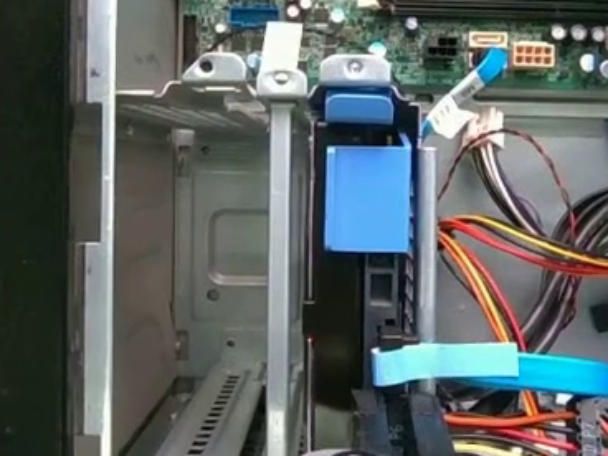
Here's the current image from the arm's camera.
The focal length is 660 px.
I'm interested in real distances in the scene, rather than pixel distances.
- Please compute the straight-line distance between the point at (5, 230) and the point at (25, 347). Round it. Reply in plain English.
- Roughly 0.03 m.
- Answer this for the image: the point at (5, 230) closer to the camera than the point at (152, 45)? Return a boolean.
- True
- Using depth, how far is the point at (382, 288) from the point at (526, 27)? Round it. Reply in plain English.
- ~0.18 m
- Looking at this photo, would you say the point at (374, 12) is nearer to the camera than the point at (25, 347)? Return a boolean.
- False
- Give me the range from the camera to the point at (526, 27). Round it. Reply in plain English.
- About 0.29 m from the camera.
